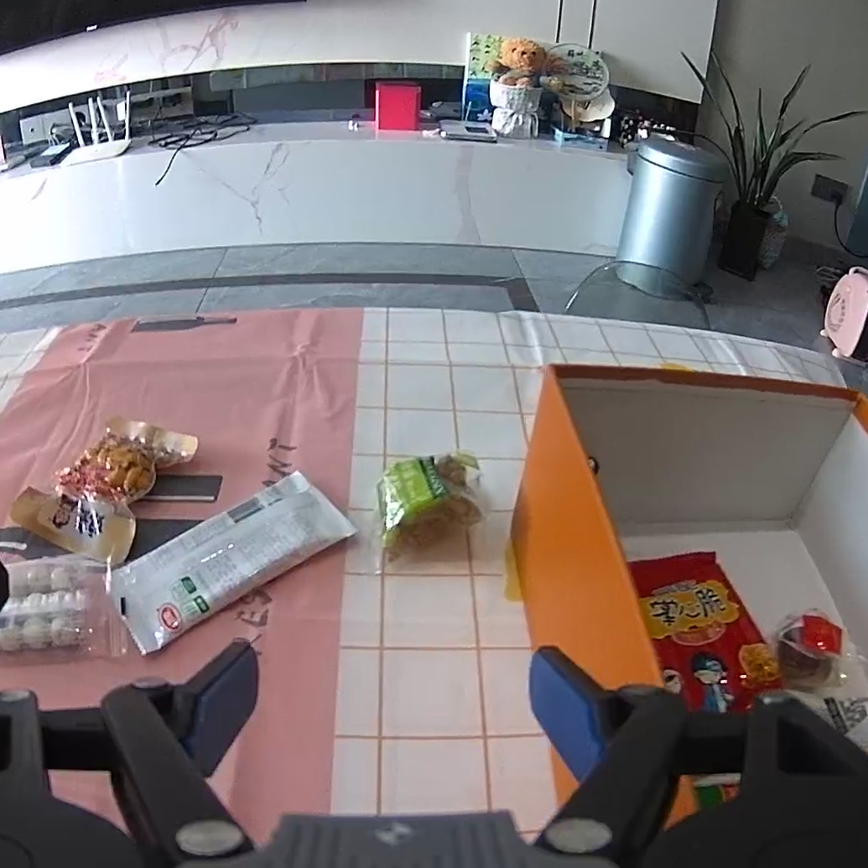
If a robot sorting these two by position mixed up its rule and ordered them right-to-left instead of left-to-right, which comes first, the red cartoon-printed snack packet @ column 714, row 656 or the green packet @ column 425, row 497?
a: the red cartoon-printed snack packet
b: the green packet
a
With x increasing to the right across the image, is the x-coordinate of the red cartoon-printed snack packet @ column 714, row 656 greater than that of the green packet @ column 425, row 497?
a: no
b: yes
b
The grey bin @ column 677, row 179 is bigger than the green packet @ column 425, row 497 in real life: false or true?
a: true
b: false
a
